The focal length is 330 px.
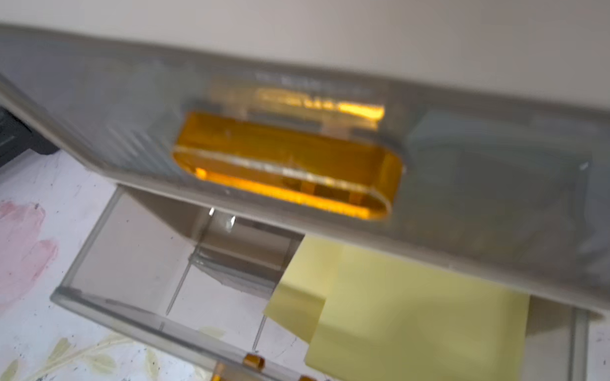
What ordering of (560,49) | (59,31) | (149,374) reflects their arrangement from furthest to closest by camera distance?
(149,374), (59,31), (560,49)

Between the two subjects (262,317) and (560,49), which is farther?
(262,317)

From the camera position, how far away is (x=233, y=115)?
7.1 centimetres

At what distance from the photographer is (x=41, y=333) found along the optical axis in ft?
0.940

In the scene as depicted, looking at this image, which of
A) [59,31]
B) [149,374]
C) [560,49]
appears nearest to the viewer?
[560,49]

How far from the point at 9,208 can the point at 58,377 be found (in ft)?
0.600

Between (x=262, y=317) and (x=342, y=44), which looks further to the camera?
(x=262, y=317)

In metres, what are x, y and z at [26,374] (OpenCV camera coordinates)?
(-0.229, 0.143, 0.272)

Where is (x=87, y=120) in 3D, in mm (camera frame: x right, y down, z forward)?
(-60, -18, 97)

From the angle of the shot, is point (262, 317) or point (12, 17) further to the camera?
point (262, 317)

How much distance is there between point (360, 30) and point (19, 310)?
1.260 ft

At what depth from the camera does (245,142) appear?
69mm

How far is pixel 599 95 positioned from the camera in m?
0.042

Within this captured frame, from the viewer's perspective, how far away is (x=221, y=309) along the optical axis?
0.270 meters

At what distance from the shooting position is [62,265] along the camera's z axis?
0.313 m

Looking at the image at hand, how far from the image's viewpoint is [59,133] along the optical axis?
110mm

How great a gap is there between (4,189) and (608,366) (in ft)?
1.832

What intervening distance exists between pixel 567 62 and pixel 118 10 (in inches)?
2.56

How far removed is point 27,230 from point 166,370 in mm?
208

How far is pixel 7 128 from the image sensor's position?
1.091 ft

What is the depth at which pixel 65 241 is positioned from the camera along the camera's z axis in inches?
12.82

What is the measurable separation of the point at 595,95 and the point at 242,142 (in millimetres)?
57

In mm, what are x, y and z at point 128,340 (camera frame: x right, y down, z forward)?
(-145, 116, 271)
